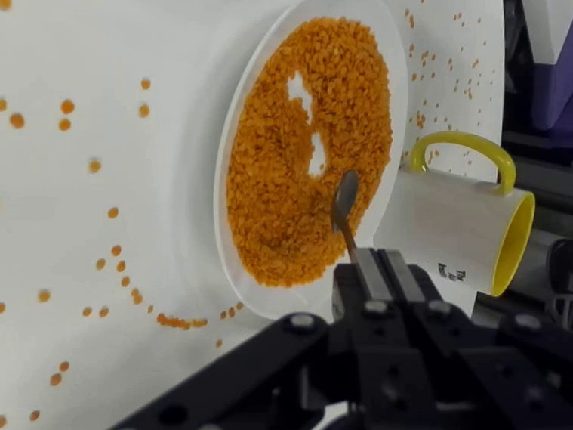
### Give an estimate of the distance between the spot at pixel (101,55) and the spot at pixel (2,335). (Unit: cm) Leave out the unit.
10.5

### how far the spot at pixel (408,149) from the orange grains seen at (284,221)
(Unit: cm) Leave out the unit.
17.3

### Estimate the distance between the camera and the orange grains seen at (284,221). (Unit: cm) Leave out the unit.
28.9

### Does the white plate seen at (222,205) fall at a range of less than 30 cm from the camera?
Yes.

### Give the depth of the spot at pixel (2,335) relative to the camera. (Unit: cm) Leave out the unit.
18.0

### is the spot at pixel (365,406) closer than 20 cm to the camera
Yes.

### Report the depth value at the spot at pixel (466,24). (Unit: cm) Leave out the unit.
44.5

